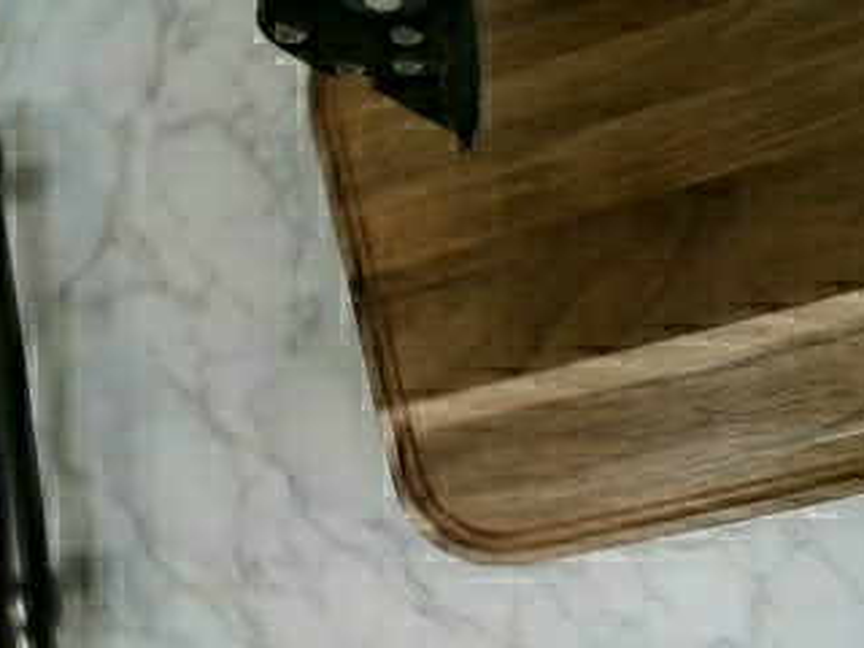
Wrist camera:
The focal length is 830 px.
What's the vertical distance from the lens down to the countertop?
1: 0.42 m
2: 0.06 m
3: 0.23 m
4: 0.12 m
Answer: 1
